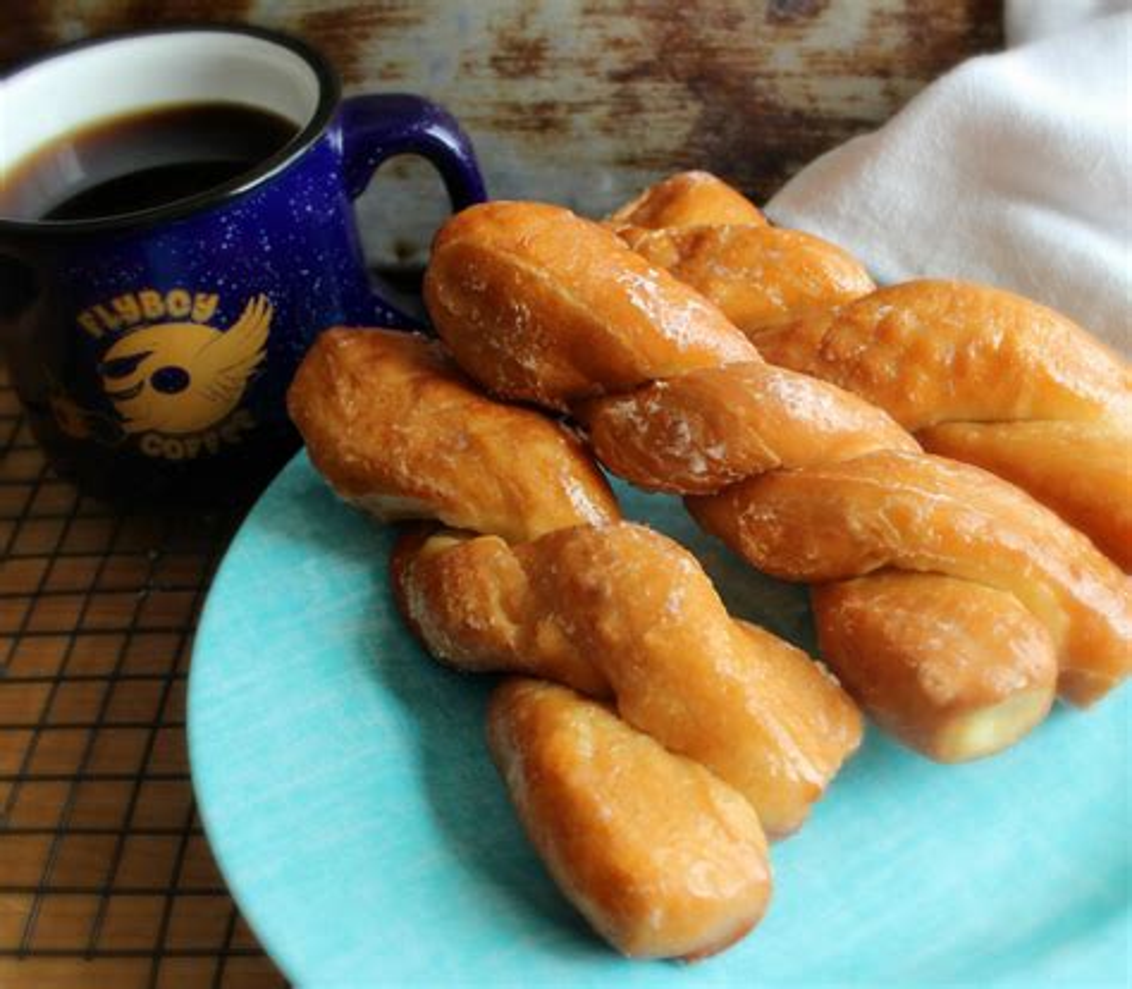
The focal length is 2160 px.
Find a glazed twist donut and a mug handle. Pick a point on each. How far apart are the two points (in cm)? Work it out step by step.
Glazed twist donut: pixel (581, 636), depth: about 43.5 cm
Mug handle: pixel (407, 137), depth: about 53.2 cm
Gap across the image: about 12.4 cm
Depth gap = 53.2 - 43.5 = 9.7 cm
Distance = sqrt(gap across the image^2 + depth gap^2) = sqrt(12.4^2 + 9.7^2) = 15.7 cm
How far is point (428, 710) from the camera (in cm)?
45.7
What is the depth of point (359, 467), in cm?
47.4
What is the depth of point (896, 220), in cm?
56.8
